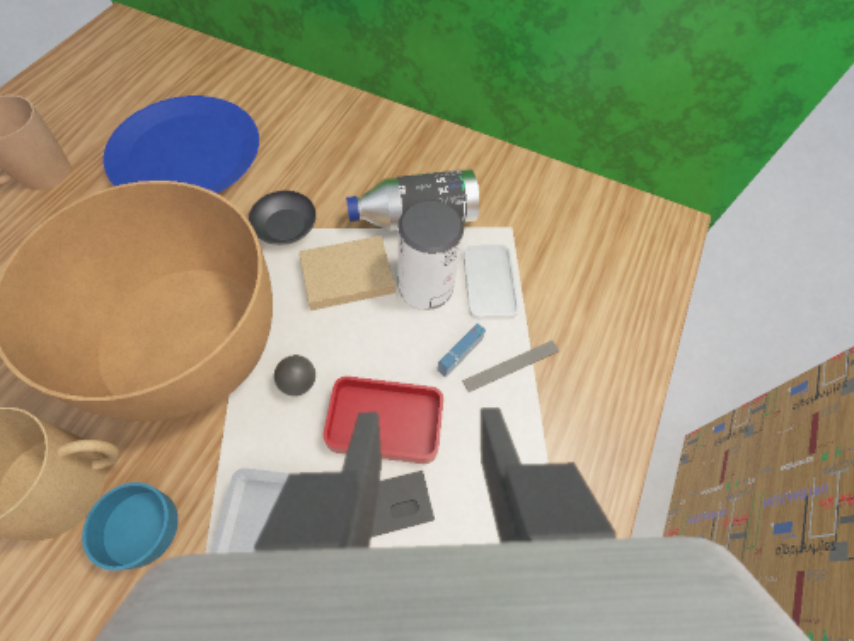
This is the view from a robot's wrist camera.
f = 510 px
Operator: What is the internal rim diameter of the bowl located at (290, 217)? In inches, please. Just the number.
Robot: 3.2
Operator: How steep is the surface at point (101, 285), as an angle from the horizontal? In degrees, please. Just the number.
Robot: 72
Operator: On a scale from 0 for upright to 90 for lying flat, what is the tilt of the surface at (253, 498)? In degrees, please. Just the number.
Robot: 89
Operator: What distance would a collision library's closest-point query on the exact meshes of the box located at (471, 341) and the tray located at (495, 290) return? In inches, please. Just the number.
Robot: 0.7
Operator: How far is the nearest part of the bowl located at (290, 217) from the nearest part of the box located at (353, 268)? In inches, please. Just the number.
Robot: 0.6
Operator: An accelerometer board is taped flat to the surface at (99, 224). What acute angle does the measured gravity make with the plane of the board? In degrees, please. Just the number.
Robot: 4
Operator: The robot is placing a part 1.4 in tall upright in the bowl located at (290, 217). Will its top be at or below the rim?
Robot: no
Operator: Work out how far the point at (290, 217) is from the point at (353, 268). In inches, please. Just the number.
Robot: 4.8
